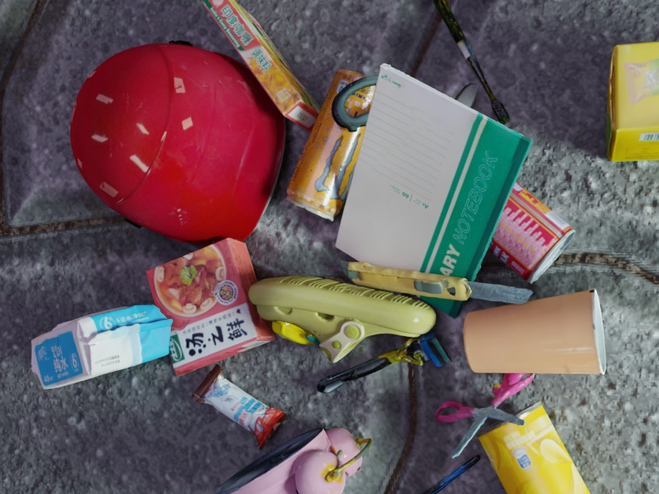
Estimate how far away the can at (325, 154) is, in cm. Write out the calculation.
Opposite edges: (361, 74), (308, 210)
Physical size parallel to the image plane ≈ 14.9 cm
Size in pixels = √((361 - 308)² + (210 - 74)²) = 146 px
Focal length ≈ 710 px
Depth = focal length · physical size / size in pixels = 710 · 14.9 / 146 = 72.5 cm
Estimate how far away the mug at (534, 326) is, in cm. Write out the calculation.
Opposite edges: (463, 342), (604, 331)
Physical size parallel to the image plane ≈ 13.2 cm
Size in pixels = √((604 - 463)² + (342 - 331)²) = 141 px
Depth = focal length · physical size / size in pixels = 710 · 13.2 / 141 = 66.5 cm
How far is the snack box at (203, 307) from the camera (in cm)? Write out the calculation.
Opposite edges: (190, 252), (224, 359)
Physical size parallel to the image plane ≈ 12.0 cm
Size in pixels = √((224 - 190)² + (359 - 252)²) = 112 px
Depth = focal length · physical size / size in pixels = 710 · 12.0 / 112 = 76.1 cm
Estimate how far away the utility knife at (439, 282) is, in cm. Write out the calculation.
Opposite edges: (346, 271), (529, 299)
Physical size parallel to the image plane ≈ 18.0 cm
Size in pixels = √((529 - 346)² + (299 - 271)²) = 185 px
Depth = focal length · physical size / size in pixels = 710 · 18.0 / 185 = 69.1 cm
